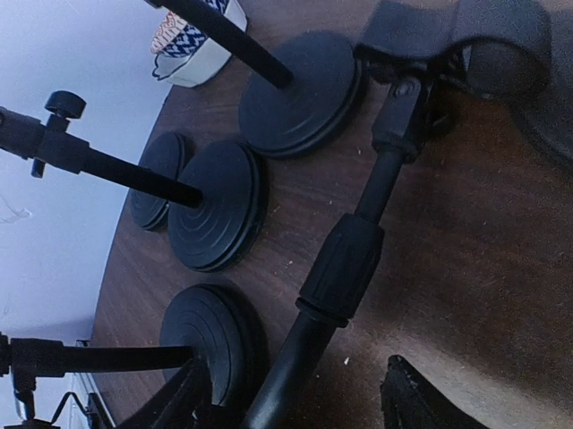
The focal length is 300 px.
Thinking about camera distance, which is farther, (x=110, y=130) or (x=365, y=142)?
(x=110, y=130)

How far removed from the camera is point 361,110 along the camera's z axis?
189mm

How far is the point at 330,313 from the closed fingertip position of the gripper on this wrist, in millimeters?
29

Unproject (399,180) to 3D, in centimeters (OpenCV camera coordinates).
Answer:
(6.1, -1.8, 16.2)

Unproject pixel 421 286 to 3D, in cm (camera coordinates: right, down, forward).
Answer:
(6.6, 3.7, 14.2)

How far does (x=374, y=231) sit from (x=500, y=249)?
0.07 metres

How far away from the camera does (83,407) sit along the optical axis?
1.120ft

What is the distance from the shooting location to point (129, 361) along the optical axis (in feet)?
0.51

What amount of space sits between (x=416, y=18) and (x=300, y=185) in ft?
0.42

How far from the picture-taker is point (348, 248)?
11.7 centimetres

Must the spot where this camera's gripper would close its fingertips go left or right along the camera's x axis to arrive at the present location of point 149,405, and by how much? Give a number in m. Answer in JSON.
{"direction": "left", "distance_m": 0.038}

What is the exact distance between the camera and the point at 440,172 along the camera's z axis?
0.15 metres

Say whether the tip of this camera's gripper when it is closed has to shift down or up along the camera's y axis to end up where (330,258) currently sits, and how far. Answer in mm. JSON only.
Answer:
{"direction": "up", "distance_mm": 37}

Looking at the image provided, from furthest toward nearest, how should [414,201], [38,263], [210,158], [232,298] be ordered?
[38,263] → [210,158] → [232,298] → [414,201]

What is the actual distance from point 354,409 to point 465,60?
18.7 centimetres

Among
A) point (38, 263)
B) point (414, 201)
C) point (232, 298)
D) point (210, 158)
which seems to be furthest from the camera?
point (38, 263)

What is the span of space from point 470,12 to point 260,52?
130 millimetres

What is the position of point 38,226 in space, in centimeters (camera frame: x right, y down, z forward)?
(-37.3, 2.1, 34.2)

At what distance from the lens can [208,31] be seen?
0.501ft

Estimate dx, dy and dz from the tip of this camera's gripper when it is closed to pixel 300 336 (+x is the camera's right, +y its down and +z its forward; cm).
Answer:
(0.2, -0.5, 2.2)

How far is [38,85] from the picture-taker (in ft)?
0.94

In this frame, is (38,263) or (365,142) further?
(38,263)

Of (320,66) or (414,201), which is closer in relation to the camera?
(414,201)

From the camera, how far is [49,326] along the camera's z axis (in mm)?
381

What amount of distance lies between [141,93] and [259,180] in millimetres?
319

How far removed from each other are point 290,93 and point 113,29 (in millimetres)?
346

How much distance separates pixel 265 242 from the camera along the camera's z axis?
210 millimetres
